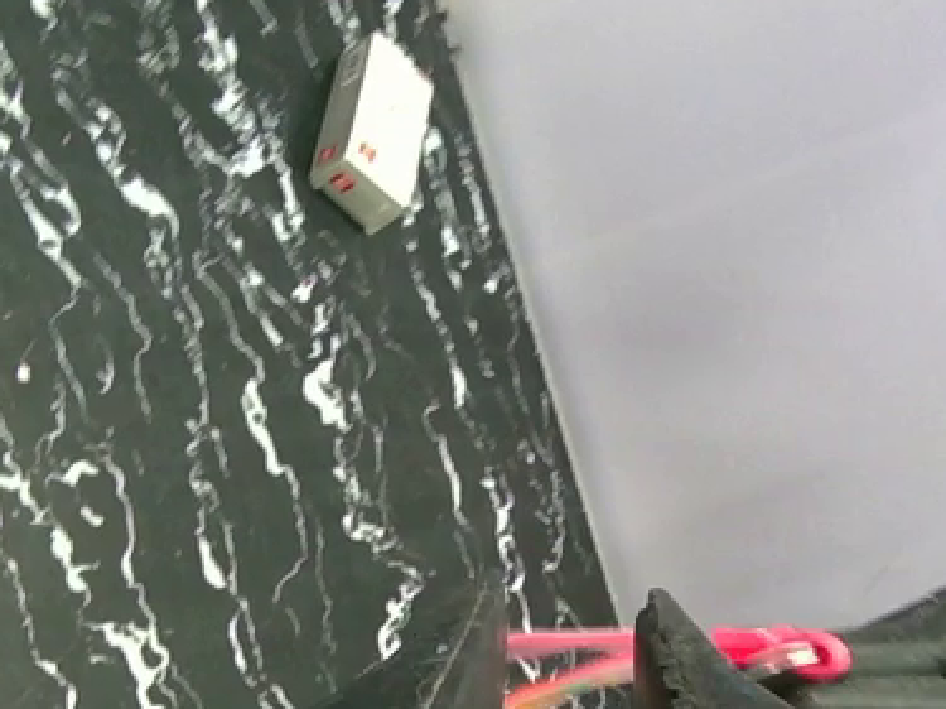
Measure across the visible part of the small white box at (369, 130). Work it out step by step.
Real size: about 6.2 cm
Endpoints: (323, 119), (421, 144)
Size in pixels = sqrt((421 - 323)^2 + (144 - 119)^2) = 101 px
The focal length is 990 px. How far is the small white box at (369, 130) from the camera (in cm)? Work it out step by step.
Distance from the camera = focal length * real size / size in pixels = 990 * 6.2 / 101 = 60.8 cm
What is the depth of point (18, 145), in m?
0.447
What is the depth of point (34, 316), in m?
0.436
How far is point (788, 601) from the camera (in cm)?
75.7
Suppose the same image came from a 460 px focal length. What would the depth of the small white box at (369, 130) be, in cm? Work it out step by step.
Distance from the camera = focal length * real size / size in pixels = 460 * 6.2 / 101 = 28.2 cm
